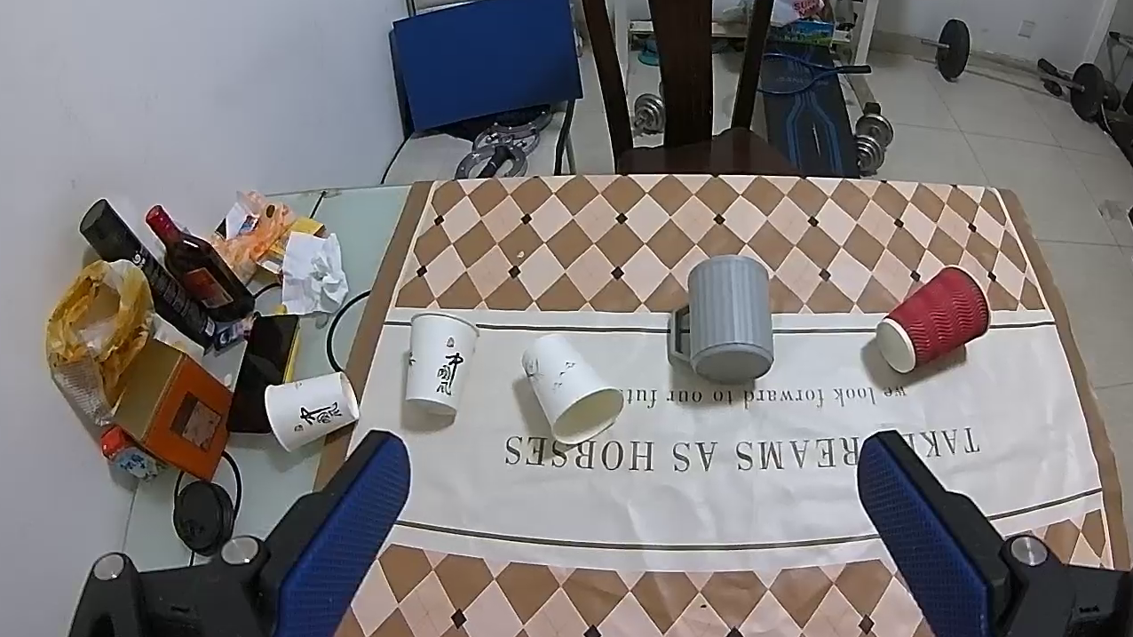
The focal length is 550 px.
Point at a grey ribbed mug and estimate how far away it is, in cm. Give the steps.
Pixel: (728, 318)
Opposite edges: (721, 255), (721, 384)
Size in the image = 384 - 255 = 129 px
Physical size ≈ 12.4 cm
Distance = focal length * physical size / size in the image = 550 * 12.4 / 129 = 52.9 cm
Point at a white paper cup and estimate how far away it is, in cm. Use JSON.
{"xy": [567, 387], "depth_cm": 46.6}
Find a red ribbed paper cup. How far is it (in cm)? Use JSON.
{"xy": [932, 318], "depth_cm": 48.7}
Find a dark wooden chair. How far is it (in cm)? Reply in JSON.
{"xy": [684, 45], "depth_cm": 108.0}
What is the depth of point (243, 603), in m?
0.056
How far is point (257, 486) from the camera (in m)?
0.467
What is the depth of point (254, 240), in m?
0.637
